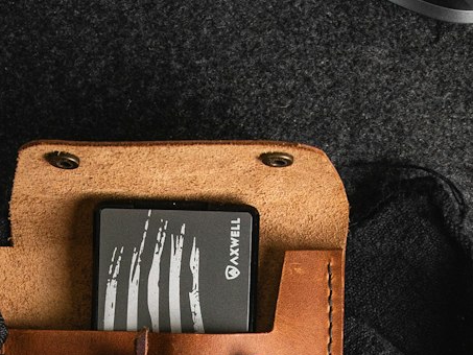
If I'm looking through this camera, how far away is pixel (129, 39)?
50 centimeters
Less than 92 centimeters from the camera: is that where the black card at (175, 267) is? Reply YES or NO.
YES
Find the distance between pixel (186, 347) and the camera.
44 centimeters
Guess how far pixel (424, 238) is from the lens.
49 centimeters
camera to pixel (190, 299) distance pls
45 centimeters
